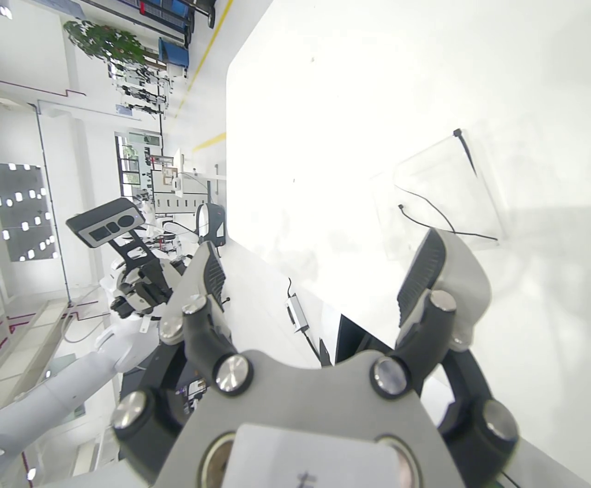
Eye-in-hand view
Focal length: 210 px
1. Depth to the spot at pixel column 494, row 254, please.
0.18m
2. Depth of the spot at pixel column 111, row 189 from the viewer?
5.15m
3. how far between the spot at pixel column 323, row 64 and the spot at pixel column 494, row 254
0.36m
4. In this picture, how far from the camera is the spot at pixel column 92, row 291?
5.01m
